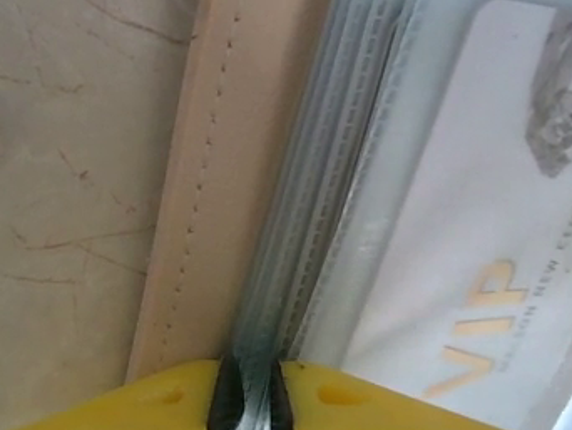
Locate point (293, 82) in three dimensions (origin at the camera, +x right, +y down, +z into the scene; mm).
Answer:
(1, -16, 77)

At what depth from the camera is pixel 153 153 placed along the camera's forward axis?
7.8 cm

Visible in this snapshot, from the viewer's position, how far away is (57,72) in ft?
0.223

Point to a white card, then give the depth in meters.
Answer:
[505,246], 0.100 meters

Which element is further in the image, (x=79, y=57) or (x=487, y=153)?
(x=487, y=153)

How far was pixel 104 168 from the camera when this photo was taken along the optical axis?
76 mm

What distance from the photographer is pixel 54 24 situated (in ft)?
0.215

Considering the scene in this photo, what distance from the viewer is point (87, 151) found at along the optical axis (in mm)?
74

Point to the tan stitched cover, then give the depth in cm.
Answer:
(206,127), 7.6 cm

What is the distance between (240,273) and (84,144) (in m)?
0.027

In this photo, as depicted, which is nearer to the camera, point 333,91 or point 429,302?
point 333,91

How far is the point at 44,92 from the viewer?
0.224 ft

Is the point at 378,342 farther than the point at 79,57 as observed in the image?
Yes

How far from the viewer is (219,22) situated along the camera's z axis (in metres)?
0.071

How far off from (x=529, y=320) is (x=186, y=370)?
5.9 centimetres

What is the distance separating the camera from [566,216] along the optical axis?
0.102 metres

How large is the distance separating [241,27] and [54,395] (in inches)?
2.15

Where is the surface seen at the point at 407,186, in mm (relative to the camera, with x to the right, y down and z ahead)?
(16, -4, 87)

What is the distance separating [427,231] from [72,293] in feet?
0.157
